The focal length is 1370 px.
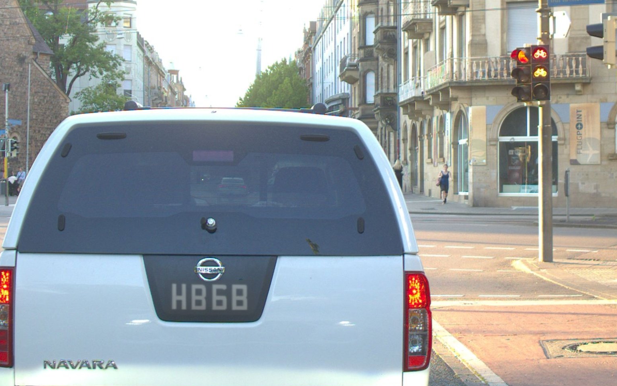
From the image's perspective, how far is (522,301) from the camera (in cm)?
1469

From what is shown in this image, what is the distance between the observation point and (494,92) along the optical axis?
51.7 m

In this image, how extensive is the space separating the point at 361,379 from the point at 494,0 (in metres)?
47.6

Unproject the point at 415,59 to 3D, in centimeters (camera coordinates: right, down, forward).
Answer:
(575, -709, 7368)

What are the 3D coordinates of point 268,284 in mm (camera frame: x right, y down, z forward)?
(-151, 341, 5183)

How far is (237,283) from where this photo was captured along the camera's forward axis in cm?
518

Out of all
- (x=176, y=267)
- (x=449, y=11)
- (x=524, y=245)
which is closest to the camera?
(x=176, y=267)

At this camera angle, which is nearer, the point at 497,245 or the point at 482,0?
the point at 497,245

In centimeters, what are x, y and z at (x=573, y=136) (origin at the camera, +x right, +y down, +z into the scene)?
(974, -207, 5061)

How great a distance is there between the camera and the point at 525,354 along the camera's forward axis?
10954 millimetres

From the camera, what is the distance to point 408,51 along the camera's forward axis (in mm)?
75482

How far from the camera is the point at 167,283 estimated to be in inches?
208

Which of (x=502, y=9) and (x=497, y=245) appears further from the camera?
(x=502, y=9)

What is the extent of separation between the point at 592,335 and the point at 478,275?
22.0 feet

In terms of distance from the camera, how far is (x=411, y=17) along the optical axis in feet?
245

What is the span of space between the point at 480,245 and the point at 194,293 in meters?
19.3

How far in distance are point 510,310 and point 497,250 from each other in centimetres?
931

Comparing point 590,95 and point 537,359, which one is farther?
point 590,95

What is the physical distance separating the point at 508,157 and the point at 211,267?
47.3 m

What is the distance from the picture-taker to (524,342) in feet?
37.9

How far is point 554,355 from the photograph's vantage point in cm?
1085

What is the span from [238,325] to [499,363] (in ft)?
18.4

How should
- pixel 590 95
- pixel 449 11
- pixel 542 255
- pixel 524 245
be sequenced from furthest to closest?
1. pixel 449 11
2. pixel 590 95
3. pixel 524 245
4. pixel 542 255
